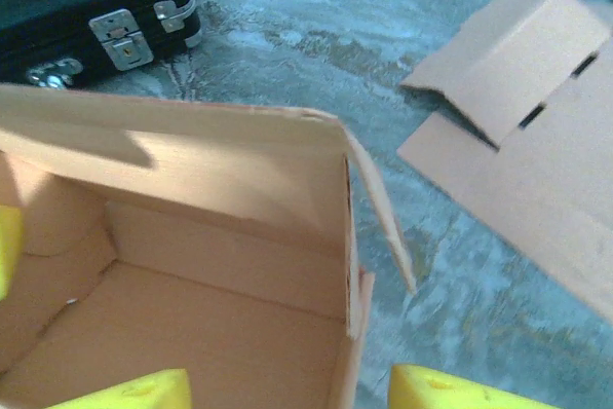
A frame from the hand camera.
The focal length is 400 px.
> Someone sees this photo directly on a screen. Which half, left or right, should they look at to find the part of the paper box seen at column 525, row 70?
Right
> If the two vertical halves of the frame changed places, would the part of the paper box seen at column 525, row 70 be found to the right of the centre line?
No
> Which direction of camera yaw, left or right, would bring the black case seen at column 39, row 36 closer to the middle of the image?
Left
